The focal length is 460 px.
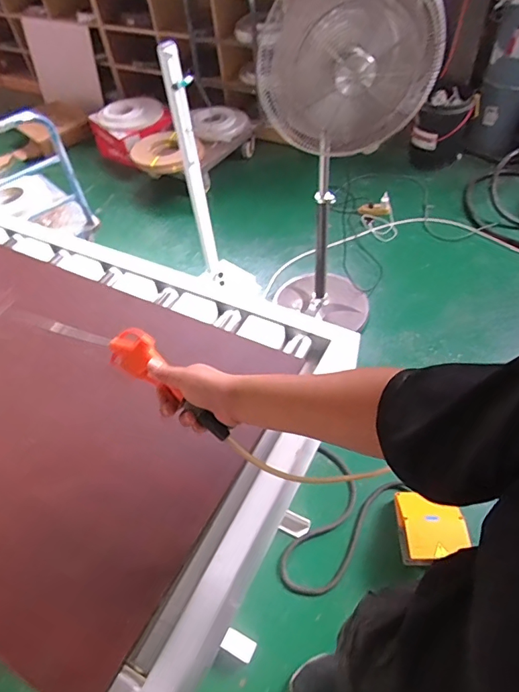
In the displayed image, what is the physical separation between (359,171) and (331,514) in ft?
6.577

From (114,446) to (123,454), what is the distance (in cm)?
2.8

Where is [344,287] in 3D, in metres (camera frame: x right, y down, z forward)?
(0.388, -0.268, 2.094)

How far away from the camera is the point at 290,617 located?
4.290ft

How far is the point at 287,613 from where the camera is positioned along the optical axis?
131.4cm

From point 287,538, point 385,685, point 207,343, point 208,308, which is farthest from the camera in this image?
point 287,538

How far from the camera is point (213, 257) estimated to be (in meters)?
2.036

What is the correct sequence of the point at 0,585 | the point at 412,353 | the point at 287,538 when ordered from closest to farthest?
the point at 0,585 → the point at 287,538 → the point at 412,353

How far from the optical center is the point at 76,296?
99.3cm

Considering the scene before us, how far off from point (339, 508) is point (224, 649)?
509 mm

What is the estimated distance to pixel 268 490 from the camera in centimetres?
67.5

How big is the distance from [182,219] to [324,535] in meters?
1.855

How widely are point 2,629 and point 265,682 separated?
0.877m

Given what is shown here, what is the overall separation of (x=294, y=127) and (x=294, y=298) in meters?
0.881

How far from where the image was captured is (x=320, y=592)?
1340mm

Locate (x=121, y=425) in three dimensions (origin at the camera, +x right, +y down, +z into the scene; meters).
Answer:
(-0.227, 0.131, 0.764)

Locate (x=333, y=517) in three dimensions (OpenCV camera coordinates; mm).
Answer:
(236, 543, 1454)

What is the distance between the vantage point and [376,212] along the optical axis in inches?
97.52

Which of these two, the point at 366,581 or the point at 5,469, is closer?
the point at 5,469

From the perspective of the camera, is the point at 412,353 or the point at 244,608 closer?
the point at 244,608

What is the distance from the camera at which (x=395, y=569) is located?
1.361 meters

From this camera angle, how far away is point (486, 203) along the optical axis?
100.12 inches

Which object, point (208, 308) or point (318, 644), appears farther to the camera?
point (318, 644)
